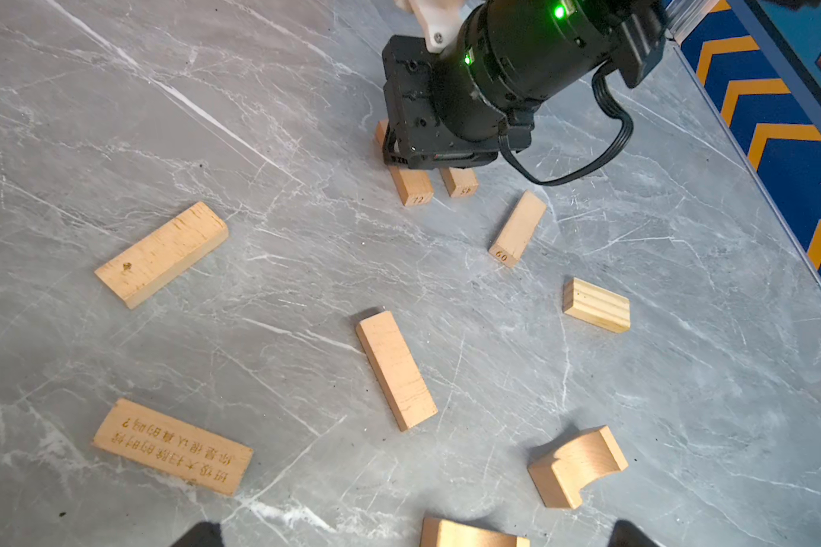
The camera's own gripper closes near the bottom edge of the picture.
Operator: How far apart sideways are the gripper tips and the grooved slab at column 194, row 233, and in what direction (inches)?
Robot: left by 5.5in
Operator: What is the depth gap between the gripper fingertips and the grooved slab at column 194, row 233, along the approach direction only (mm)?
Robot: ~195mm
